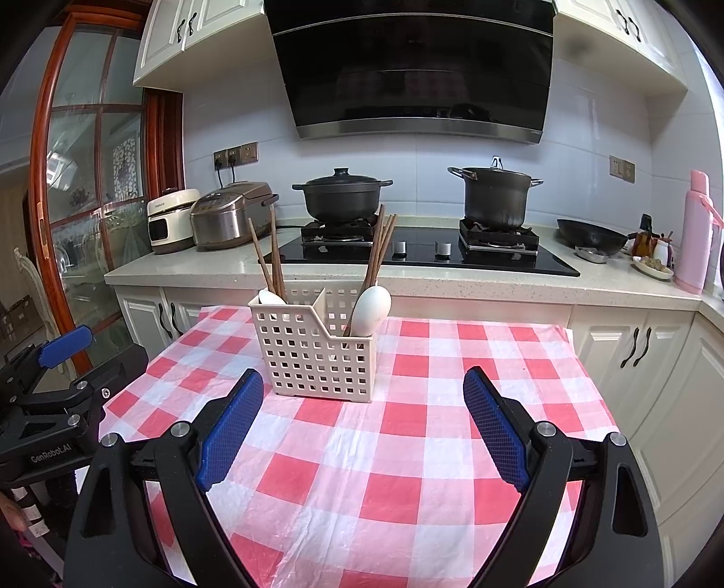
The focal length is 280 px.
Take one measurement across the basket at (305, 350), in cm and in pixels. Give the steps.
True span ≈ 16.1 cm
Edge pixels: (312, 281), (312, 396)
Span in the image = 396 − 281 = 115 px
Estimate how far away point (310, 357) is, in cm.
33.9
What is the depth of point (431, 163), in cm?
96.4
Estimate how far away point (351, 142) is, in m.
0.984
